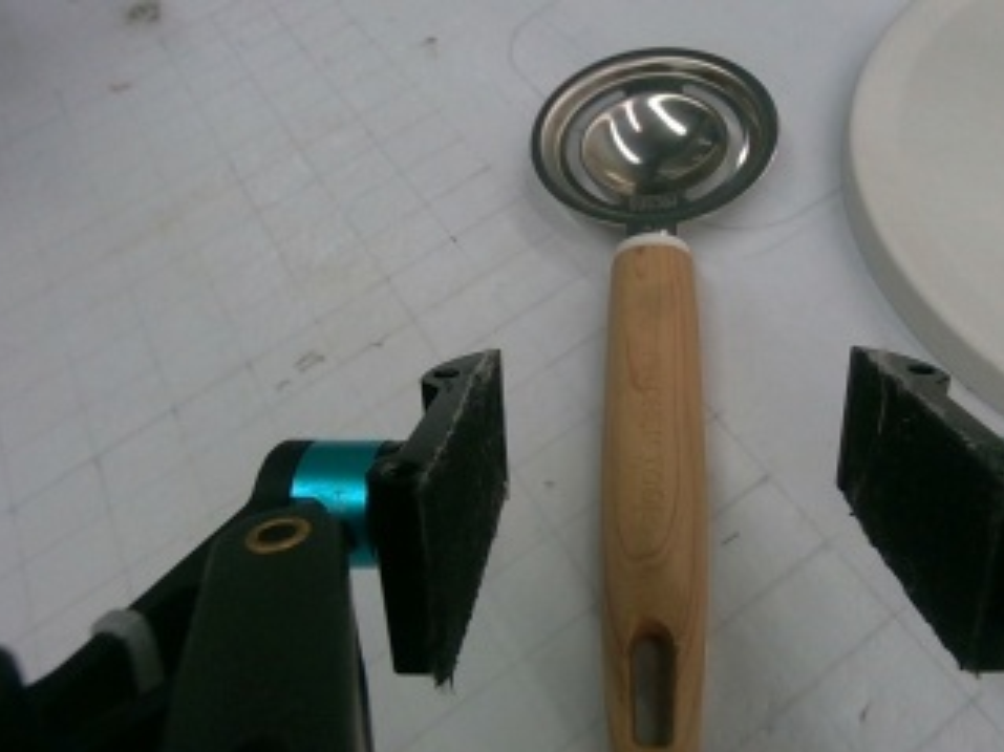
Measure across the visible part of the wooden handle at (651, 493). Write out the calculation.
True span ≈ 2.1 cm
Endpoints: (602, 493), (703, 493)
Apparent span = 703 - 602 = 101 px
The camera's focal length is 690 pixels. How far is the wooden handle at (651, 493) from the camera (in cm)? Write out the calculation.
Depth = focal length * true span / apparent span = 690 * 2.1 / 101 = 14.3 cm
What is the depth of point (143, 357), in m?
0.206
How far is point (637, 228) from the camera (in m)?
0.185
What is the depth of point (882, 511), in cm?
9.0
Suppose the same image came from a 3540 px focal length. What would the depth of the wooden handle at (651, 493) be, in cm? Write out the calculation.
Depth = focal length * true span / apparent span = 3540 * 2.1 / 101 = 73.6 cm
